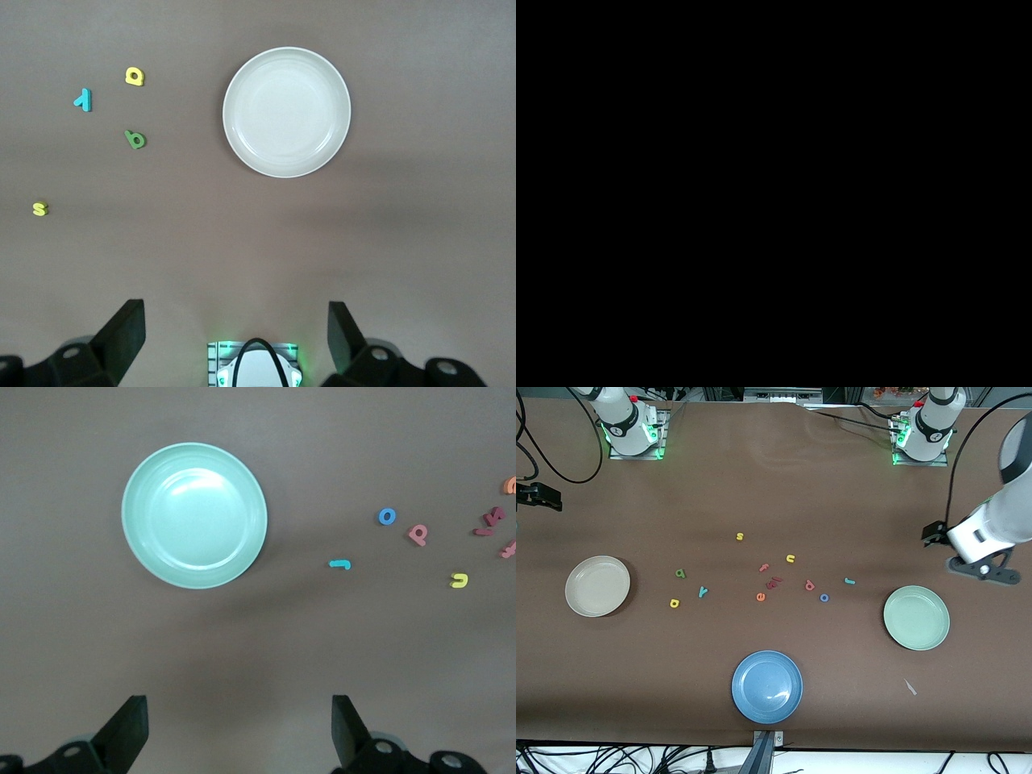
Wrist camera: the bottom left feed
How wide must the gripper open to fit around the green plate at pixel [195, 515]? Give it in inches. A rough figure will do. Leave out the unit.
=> 8
